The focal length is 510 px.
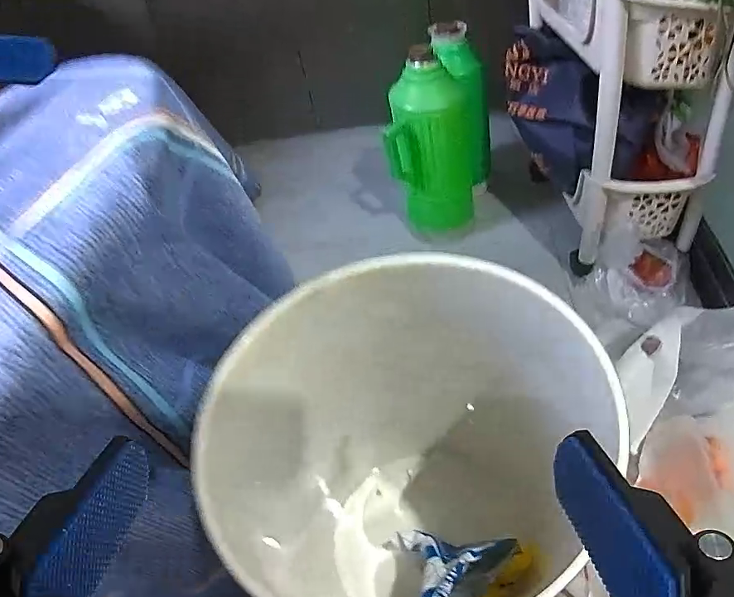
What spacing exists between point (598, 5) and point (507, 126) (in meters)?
0.651

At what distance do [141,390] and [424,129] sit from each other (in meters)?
0.670

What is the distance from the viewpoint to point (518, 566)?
295mm

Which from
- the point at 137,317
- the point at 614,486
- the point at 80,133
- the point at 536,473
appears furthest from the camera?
the point at 536,473

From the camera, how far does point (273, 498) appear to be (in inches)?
11.61

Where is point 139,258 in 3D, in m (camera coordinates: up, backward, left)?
(0.017, -0.203, 0.098)

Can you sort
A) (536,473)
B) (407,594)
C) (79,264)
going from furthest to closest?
(407,594), (536,473), (79,264)

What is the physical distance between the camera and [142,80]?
0.969ft

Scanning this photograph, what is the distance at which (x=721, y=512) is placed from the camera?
15.53 inches

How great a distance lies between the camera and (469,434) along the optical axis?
0.386m

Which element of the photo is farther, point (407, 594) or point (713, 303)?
point (713, 303)

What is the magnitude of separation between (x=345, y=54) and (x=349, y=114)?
0.537ft

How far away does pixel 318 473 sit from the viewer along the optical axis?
36.5 centimetres

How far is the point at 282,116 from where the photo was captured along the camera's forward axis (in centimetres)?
117.0

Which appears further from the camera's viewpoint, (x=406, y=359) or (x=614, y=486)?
(x=406, y=359)

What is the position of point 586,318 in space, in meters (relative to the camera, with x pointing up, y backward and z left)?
(-0.033, -0.780, -0.361)

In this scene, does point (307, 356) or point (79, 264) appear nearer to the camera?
point (79, 264)

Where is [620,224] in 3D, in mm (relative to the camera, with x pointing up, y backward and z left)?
(117, -724, -399)

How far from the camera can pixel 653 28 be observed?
0.483 metres

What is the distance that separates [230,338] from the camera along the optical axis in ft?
0.885

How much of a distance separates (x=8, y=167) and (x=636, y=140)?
0.766 metres

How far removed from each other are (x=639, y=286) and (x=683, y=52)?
0.386m

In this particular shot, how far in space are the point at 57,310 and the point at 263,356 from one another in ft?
0.392
